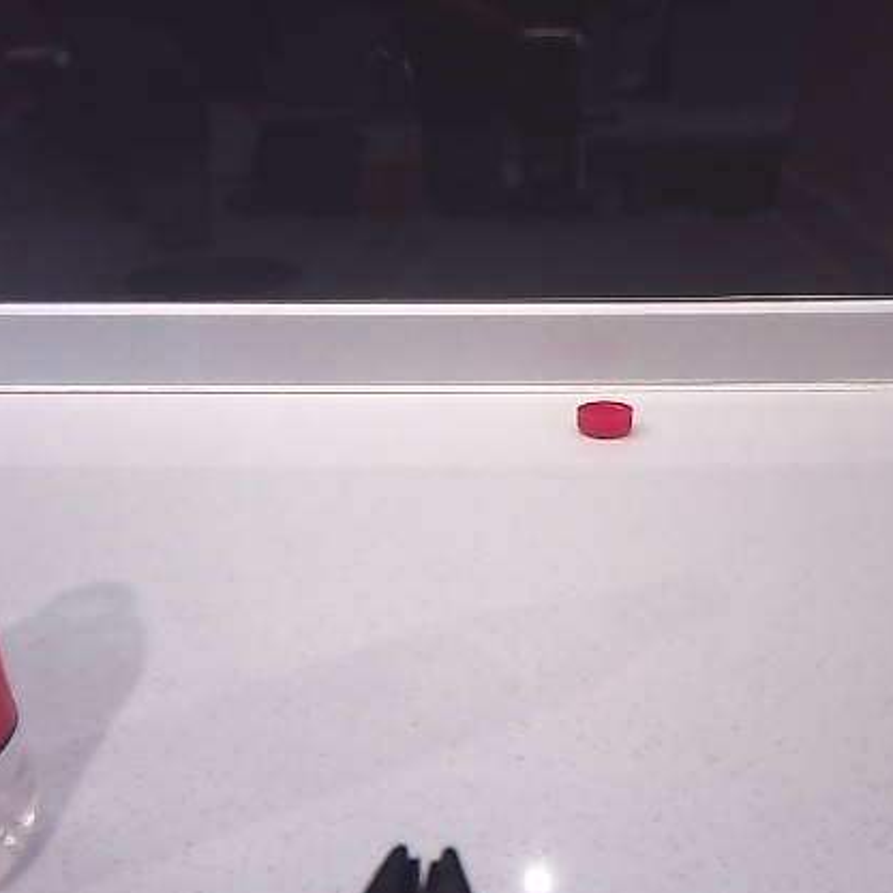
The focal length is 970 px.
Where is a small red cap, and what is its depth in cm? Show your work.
Pixel: (604, 418)
Endpoints: (579, 419), (632, 419)
Apparent span = 632 − 579 = 53 px
Real span ≈ 3.2 cm
Depth = focal length × real span ÷ apparent span = 970 × 3.2 ÷ 53 = 58.6 cm
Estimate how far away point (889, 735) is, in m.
0.312
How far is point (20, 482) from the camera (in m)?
0.509
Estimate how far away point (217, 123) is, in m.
0.619
